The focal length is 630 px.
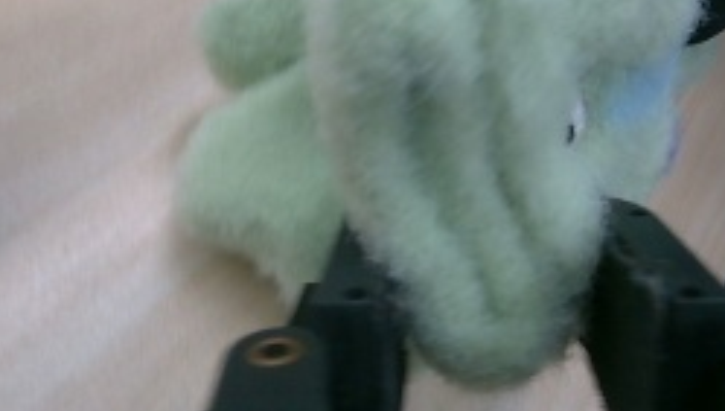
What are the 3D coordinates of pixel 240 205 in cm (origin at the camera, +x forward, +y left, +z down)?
(10.9, 2.0, 0.0)

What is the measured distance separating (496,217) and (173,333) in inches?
2.90

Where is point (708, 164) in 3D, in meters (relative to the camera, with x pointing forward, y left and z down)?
(0.204, -0.120, -0.014)

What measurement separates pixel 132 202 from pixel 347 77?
79 mm

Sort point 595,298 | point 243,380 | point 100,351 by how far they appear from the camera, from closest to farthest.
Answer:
point 243,380 < point 595,298 < point 100,351

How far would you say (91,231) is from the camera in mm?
132

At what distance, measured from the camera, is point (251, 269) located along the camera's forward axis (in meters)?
0.138

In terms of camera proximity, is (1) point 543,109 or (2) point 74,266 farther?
(2) point 74,266

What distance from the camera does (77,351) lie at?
121 mm

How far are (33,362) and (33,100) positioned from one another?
2.14 inches

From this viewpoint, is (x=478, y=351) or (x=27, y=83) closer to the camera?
(x=478, y=351)

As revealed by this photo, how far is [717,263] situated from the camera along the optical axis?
0.607 feet

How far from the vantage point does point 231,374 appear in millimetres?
65

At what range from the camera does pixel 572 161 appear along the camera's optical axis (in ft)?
0.272

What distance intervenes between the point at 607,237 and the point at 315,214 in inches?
1.69

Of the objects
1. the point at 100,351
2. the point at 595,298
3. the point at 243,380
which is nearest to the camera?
the point at 243,380

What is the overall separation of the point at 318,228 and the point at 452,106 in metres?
0.032

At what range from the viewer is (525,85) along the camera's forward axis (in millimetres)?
76

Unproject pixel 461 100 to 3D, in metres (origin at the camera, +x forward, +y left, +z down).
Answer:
(0.076, -0.012, -0.013)

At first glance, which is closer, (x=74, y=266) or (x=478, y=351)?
(x=478, y=351)

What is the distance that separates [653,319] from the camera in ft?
0.216

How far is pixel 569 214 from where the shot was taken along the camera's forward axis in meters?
0.082

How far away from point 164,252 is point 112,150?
2.5 cm
